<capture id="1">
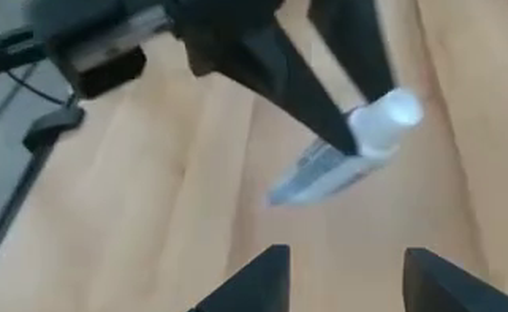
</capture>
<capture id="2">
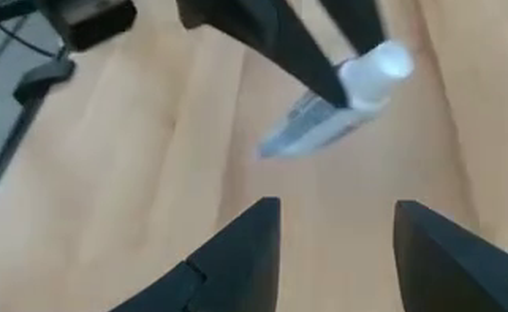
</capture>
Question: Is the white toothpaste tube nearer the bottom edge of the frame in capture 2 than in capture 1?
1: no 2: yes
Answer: 1

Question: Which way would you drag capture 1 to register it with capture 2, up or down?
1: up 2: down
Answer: 1

